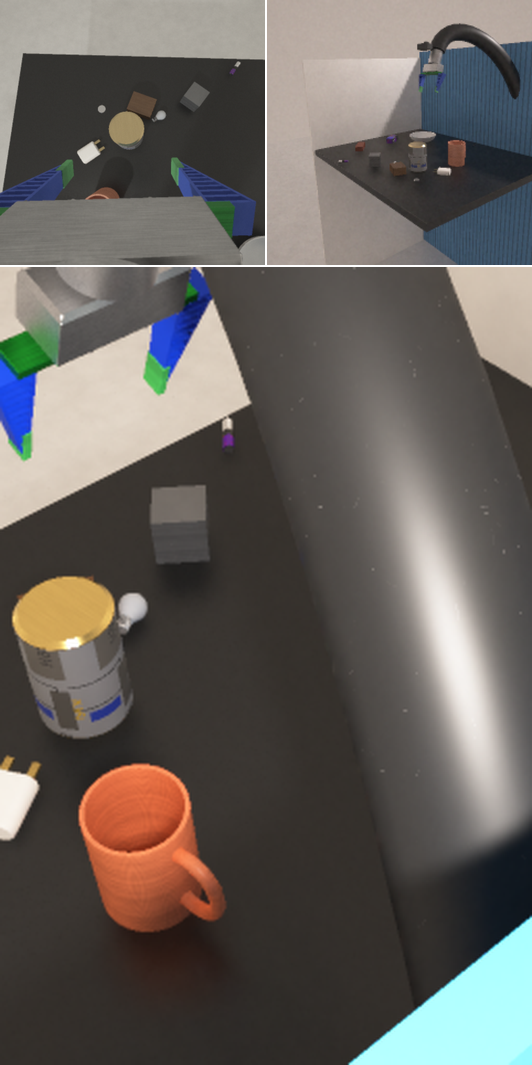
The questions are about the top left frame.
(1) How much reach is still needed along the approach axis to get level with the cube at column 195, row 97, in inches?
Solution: I'd say 11.7in.
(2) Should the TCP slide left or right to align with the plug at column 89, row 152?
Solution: Hmm, left.
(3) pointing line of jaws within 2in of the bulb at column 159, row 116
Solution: No.
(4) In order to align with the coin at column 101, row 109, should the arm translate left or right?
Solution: My answer: left.
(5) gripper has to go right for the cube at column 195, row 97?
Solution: Yes.
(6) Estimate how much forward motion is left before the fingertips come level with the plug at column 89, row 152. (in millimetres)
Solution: 287mm or so.
